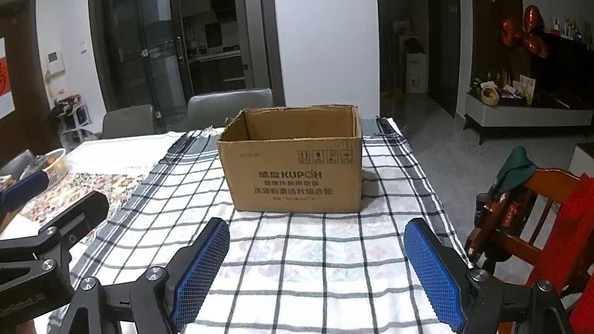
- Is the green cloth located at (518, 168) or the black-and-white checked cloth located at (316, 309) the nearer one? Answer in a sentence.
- Of the green cloth located at (518, 168) and the black-and-white checked cloth located at (316, 309), nearest the camera position is the black-and-white checked cloth.
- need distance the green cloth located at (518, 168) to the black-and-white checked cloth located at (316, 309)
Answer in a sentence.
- A string stretched from the green cloth located at (518, 168) to the black-and-white checked cloth located at (316, 309) would measure 46.6cm.
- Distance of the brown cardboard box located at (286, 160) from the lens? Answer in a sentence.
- The brown cardboard box located at (286, 160) has a depth from the camera of 40.3cm.
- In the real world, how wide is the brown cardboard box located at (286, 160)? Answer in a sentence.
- The brown cardboard box located at (286, 160) has a width of 22.8cm.
